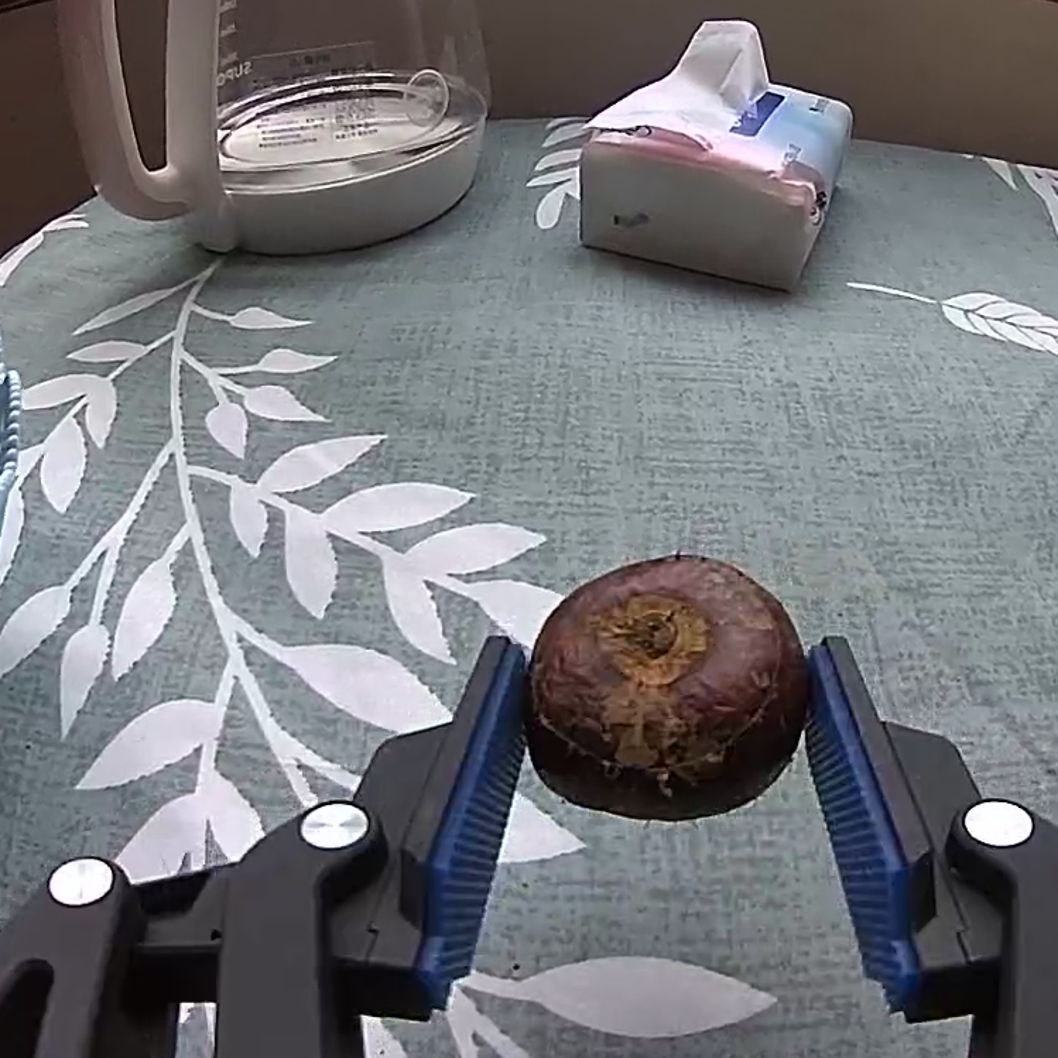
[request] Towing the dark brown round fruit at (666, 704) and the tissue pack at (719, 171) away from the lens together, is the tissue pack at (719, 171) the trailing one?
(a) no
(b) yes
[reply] (a)
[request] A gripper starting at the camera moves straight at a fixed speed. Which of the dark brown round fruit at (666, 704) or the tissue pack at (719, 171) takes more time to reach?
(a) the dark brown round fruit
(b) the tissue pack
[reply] (b)
